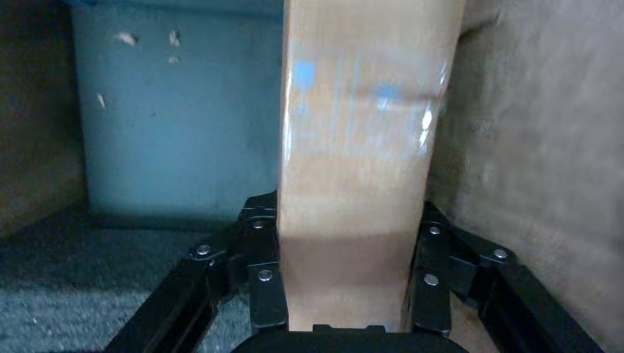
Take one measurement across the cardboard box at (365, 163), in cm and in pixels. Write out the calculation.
True span ≈ 5.0 cm
Edge pixels: (281, 161), (427, 166)
Apparent span = sqrt((427 - 281)^2 + (166 - 161)^2) = 146 px
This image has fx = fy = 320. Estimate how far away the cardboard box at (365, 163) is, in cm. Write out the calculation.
Distance from the camera = focal length * true span / apparent span = 320 * 5.0 / 146 = 11.0 cm
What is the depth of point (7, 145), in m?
0.225
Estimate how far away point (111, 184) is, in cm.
26.0
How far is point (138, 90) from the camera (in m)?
0.240
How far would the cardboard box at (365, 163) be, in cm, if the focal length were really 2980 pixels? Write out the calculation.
Distance from the camera = focal length * true span / apparent span = 2980 * 5.0 / 146 = 102.1 cm
